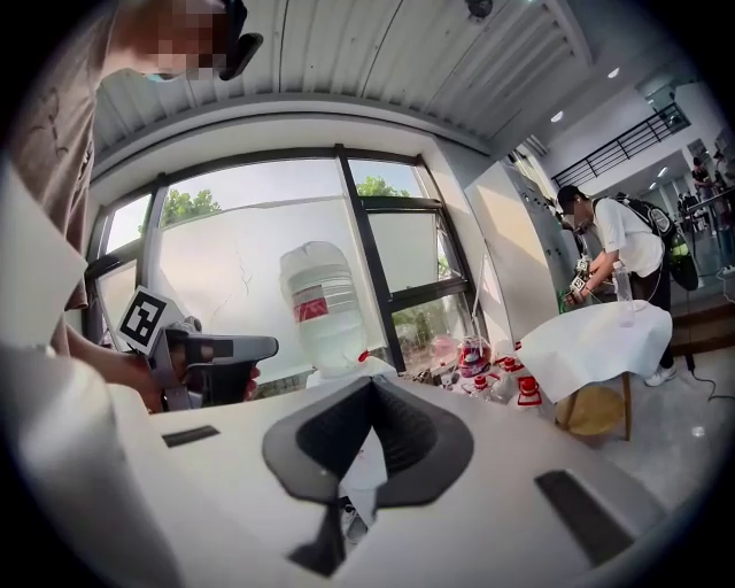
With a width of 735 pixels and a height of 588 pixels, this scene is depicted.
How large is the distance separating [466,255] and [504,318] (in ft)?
2.148

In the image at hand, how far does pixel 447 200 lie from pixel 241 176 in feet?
6.201

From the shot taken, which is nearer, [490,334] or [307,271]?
[307,271]

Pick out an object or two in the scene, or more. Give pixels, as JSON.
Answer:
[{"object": "white-draped table", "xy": [597, 334]}, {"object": "window", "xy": [231, 231]}, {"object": "wall stand small red-capped bottles", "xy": [523, 392]}]

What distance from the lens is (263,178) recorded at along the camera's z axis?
1161 millimetres

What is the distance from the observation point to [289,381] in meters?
1.036

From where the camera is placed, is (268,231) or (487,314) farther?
(487,314)

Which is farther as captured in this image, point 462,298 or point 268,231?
point 462,298

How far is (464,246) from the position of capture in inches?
58.44

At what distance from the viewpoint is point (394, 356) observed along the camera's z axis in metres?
1.143

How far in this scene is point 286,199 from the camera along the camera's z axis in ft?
3.910

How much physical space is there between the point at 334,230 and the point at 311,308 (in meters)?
0.897

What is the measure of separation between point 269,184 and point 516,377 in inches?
85.33

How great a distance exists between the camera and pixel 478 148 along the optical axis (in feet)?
5.790

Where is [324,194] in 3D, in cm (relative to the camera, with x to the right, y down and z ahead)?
(-36.9, -79.6, 129.9)

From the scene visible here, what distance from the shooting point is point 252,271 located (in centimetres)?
103.2

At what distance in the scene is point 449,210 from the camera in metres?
1.540

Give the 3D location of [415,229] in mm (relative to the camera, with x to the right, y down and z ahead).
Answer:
(425, -582, 1542)
